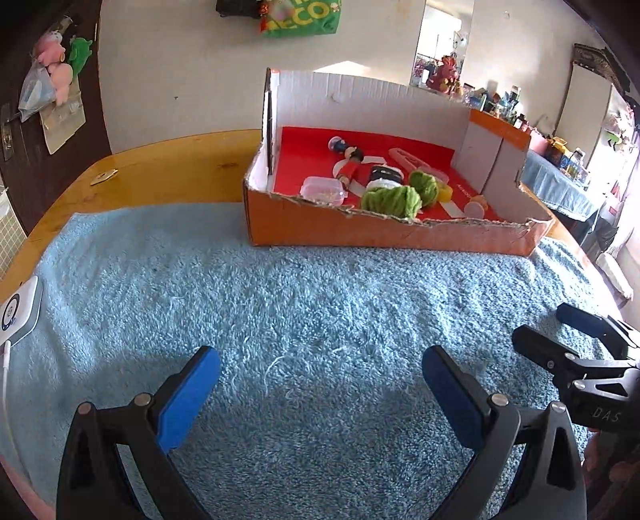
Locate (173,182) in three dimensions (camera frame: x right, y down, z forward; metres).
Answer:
(-0.170, -0.110, 0.231)

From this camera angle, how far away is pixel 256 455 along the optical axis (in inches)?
3.35

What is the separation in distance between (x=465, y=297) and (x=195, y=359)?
0.169 metres

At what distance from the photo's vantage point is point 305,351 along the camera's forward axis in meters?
0.121

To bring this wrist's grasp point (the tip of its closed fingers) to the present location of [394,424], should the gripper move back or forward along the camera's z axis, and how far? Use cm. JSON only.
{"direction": "back", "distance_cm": 3.2}

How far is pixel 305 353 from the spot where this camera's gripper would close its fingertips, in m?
0.014

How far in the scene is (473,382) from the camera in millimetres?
71

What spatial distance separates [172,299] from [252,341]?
6.1 centimetres

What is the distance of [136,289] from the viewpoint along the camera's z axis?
13.2 centimetres

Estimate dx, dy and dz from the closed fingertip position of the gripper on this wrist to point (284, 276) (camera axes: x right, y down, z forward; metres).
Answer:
(-0.022, -0.035, 0.020)

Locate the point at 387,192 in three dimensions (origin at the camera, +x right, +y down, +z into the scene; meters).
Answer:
(0.045, -0.058, 0.156)

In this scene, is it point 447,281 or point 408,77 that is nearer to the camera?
point 447,281

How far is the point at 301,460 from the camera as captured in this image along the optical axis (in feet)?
0.281

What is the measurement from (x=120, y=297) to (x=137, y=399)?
0.102m

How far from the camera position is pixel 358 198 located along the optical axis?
0.212 meters

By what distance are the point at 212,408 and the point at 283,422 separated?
0.034m

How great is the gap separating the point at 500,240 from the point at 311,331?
6.74 inches

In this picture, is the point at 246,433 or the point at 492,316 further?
the point at 492,316

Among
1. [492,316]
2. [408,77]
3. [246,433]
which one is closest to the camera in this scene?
[246,433]

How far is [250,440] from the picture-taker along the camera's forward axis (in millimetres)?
89

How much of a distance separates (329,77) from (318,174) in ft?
0.454

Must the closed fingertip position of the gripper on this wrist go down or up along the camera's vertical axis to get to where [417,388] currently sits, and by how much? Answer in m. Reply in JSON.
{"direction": "down", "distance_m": 0.023}

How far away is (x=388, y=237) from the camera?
155 millimetres

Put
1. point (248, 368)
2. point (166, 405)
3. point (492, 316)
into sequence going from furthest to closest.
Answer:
1. point (492, 316)
2. point (248, 368)
3. point (166, 405)

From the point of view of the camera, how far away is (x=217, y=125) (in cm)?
103.2

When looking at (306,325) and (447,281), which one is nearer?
(306,325)

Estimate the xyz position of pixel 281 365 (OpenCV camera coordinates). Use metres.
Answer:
(-0.019, 0.043, 0.115)
